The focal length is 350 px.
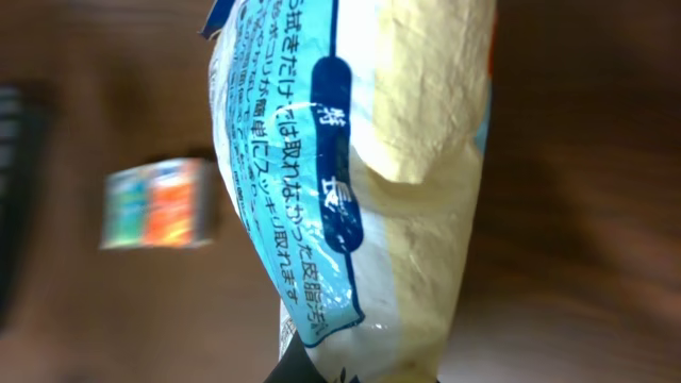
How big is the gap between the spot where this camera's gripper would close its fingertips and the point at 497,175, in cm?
15.5

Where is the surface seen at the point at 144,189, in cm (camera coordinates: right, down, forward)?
(-17.4, 0.0, 31.0)

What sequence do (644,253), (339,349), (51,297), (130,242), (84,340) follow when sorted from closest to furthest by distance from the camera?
(339,349), (644,253), (130,242), (84,340), (51,297)

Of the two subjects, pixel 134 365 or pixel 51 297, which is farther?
pixel 51 297

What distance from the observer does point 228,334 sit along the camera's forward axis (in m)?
0.286

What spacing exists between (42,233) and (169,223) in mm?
289

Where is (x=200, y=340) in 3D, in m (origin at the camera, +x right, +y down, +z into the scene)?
(-0.119, 0.132, 0.299)

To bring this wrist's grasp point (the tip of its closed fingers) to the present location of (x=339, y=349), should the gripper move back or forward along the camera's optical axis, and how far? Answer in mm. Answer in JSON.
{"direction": "back", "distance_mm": 31}

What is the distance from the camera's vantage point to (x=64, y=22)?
486 mm

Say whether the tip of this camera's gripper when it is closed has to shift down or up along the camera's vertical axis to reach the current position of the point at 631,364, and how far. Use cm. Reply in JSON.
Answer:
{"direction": "down", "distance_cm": 5.2}

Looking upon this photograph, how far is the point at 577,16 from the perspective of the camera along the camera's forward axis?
197mm

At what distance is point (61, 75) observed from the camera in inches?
18.58

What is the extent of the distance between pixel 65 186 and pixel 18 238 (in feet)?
0.317

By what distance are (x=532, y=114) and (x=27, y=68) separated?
2.245 ft

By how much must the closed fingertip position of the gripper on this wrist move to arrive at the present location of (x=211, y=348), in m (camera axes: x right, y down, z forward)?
(-0.107, 0.100, 0.198)

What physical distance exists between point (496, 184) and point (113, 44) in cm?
46.3

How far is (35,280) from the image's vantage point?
17.20 inches

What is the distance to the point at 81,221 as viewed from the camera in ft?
1.329

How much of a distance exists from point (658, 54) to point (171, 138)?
14.76 inches

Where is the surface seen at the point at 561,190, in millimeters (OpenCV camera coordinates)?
(125, 1, 191)

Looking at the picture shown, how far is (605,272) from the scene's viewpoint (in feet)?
0.585

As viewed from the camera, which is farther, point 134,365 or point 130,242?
point 134,365

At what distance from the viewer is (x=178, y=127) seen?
0.345 meters

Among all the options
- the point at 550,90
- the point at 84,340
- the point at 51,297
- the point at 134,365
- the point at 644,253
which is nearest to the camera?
the point at 644,253

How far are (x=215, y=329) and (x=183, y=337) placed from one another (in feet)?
0.133

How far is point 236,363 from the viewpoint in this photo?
0.279m
